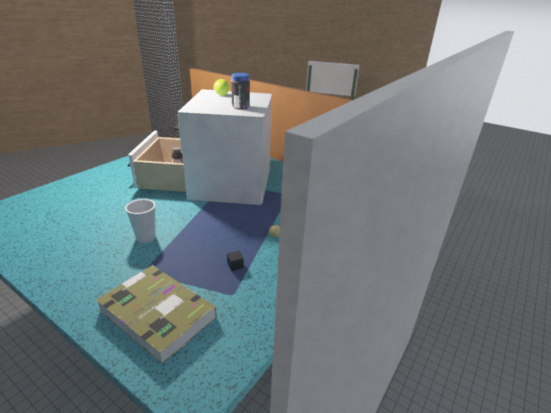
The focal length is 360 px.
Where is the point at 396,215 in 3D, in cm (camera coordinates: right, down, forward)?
(16.2, 1.2, 48.6)

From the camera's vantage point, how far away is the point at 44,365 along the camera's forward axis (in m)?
1.49

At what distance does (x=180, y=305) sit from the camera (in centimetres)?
83.4

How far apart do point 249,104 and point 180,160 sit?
0.41 metres

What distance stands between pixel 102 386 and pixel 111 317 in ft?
2.64

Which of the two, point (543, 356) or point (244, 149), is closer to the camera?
point (244, 149)

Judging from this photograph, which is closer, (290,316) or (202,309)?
(290,316)

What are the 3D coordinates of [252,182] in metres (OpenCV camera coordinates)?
(-0.080, -0.082, 1.260)

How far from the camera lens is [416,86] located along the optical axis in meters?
0.36

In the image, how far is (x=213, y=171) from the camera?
1249 millimetres

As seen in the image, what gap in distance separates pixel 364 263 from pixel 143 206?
0.84 metres

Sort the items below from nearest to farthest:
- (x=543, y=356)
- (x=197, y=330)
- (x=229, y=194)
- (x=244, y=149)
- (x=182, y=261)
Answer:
(x=197, y=330), (x=182, y=261), (x=244, y=149), (x=229, y=194), (x=543, y=356)

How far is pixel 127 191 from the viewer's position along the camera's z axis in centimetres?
135.4

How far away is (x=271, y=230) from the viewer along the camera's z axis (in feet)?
3.66

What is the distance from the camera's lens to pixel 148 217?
104.4 centimetres

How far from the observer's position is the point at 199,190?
129.3 cm

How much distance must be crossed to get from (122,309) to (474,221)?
2.47 meters
